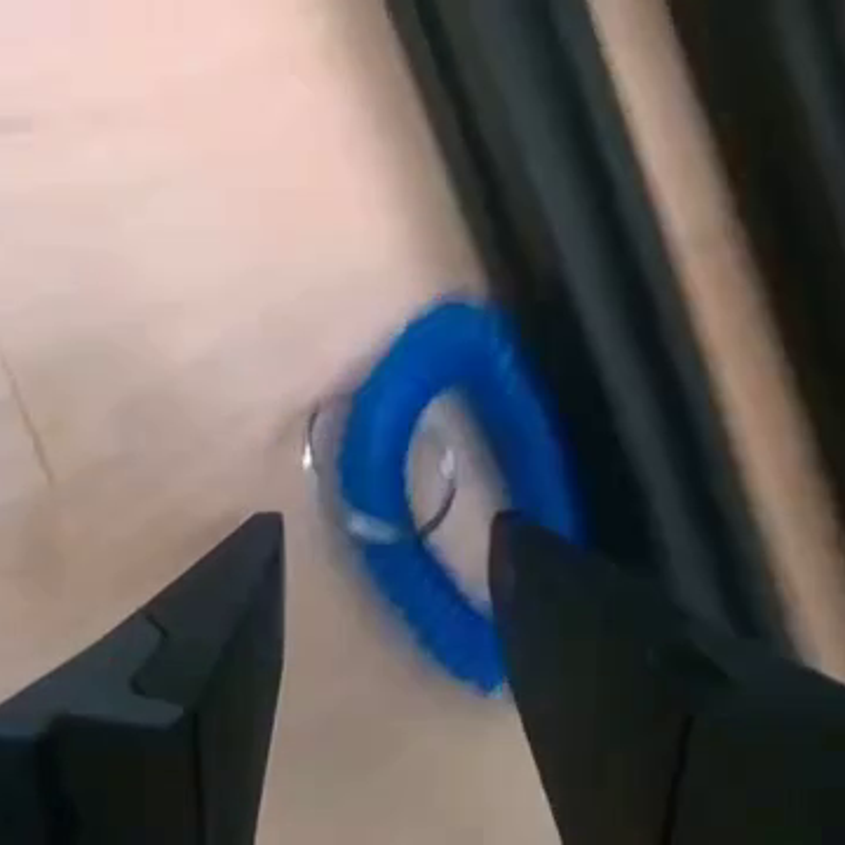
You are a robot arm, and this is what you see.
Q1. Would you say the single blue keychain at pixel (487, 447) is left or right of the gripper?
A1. Easy: right.

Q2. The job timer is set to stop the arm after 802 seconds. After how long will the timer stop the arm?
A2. 802 seconds

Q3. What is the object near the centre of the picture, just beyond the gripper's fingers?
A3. It is a blue coiled loop with a metal ring attached, like a wrist-coil keychain.

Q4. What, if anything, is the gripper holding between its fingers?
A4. Nothing; the fingers are open.

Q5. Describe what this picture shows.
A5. A gripper's two open black fingers reach toward a blue coiled keychain with a metal ring, lying on a light beige surface beside a long dark bar.

